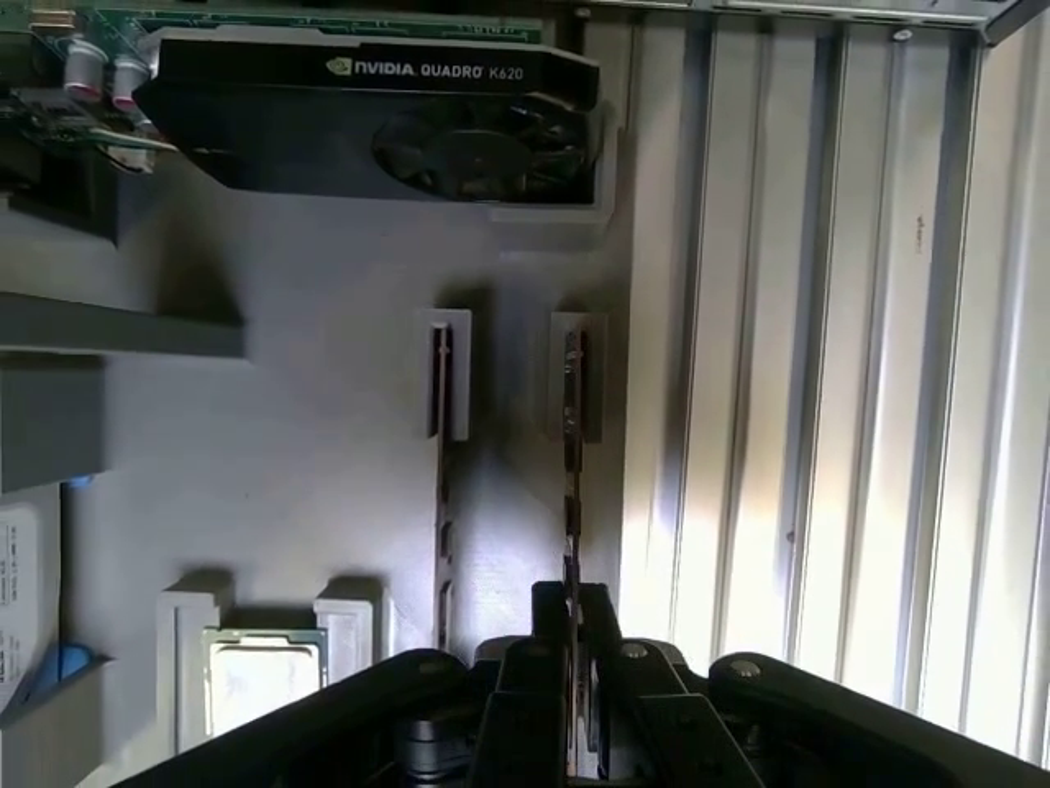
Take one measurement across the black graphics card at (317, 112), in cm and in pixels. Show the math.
Actual span ≈ 9.3 cm
Opposite edges: (136, 101), (601, 130)
Span in pixels = √((601 − 136)² + (130 − 101)²) = 466 px
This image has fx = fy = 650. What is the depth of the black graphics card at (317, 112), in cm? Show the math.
Depth = focal length × actual span / span in pixels = 650 × 9.3 / 466 = 13.0 cm
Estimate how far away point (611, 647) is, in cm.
12.1
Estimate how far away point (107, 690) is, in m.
0.20
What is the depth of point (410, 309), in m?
0.19
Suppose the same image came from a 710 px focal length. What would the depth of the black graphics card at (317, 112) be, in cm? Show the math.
Depth = focal length × actual span / span in pixels = 710 × 9.3 / 466 = 14.2 cm
